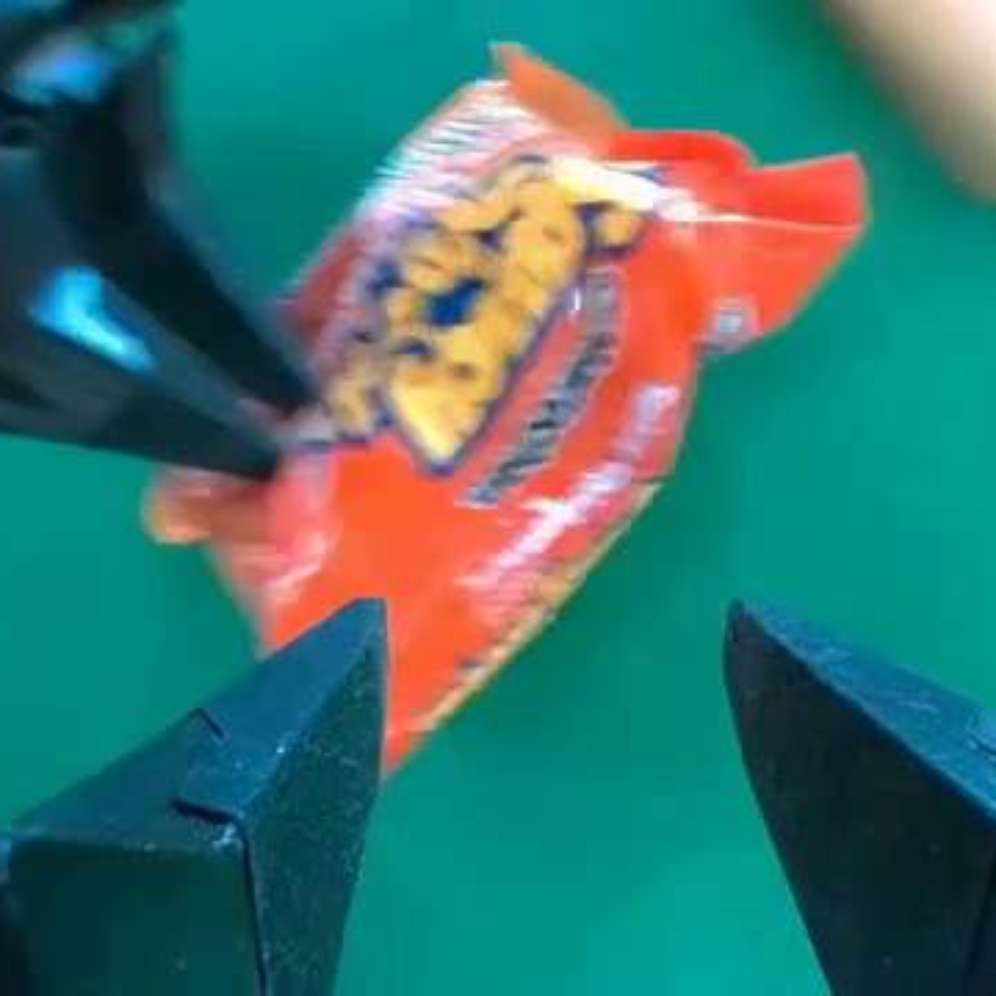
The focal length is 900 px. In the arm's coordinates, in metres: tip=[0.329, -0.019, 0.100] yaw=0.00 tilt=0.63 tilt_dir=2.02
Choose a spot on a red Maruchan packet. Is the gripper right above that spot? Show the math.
Red Maruchan packet: at (568, 250)
Where the gripper would land: (676, 664)
Error right in the picture: about -0.010 m
Error up in the picture: about 0.074 m
Picture right, in the arm's axes = (cos(yaw), sin(yaw)) = (cos(0.00), sin(0.00)) = (1.000, 0.000)
Picture up, in the arm's axes = (-sin(yaw), cos(yaw)) = (0.000, 1.000)
Move = error right * picture right + error up * picture up = -0.010 * (1.000, 0.000) + 0.074 * (0.000, 1.000) = (-0.010, 0.074) m
Goal = tip + move = (0.329, -0.019) + (-0.010, 0.074) = (0.319, 0.055) m
Length of the move = sqrt((-0.010)^2 + 0.074^2) = 0.075 m
Lined up (within 0.02 m)? 0.075 >= 0.02, so no
